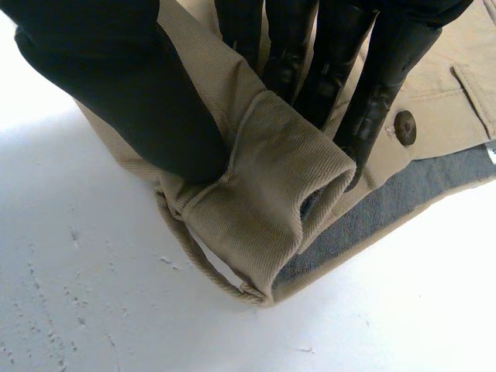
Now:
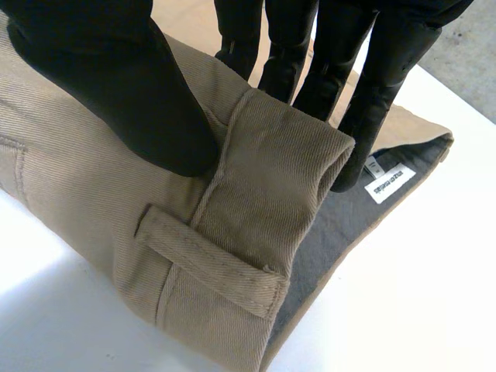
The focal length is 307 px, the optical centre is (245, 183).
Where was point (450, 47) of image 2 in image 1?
out of view
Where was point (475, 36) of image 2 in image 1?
out of view
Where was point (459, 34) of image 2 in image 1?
out of view
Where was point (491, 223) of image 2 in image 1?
out of view
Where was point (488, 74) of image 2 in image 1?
out of view
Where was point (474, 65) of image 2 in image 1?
out of view
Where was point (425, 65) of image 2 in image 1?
out of view
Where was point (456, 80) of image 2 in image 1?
out of view
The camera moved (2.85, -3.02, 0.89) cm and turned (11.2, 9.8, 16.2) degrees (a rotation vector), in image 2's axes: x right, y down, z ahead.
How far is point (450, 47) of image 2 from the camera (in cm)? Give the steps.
In image 1: out of view, so can't triangulate
Depth ≈ 57.8 cm
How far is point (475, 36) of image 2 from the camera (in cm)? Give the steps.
In image 1: out of view, so can't triangulate
Depth ≈ 55.0 cm
